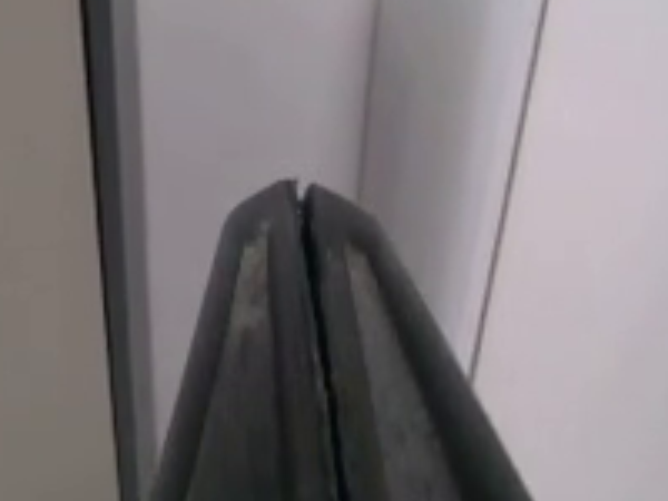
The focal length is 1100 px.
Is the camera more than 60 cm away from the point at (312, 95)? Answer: Yep
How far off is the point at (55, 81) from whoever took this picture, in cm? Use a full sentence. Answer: In camera coordinates, the point at (55, 81) has a depth of 45.7 cm.
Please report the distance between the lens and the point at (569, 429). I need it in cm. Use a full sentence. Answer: The distance from the camera to the point at (569, 429) is 61.5 cm.
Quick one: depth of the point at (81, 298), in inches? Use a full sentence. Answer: The distance from the camera to the point at (81, 298) is 20.3 in.
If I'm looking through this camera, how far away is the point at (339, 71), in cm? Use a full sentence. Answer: The distance between the lens and the point at (339, 71) is 79.6 cm.
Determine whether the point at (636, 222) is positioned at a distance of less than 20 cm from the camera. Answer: Nope
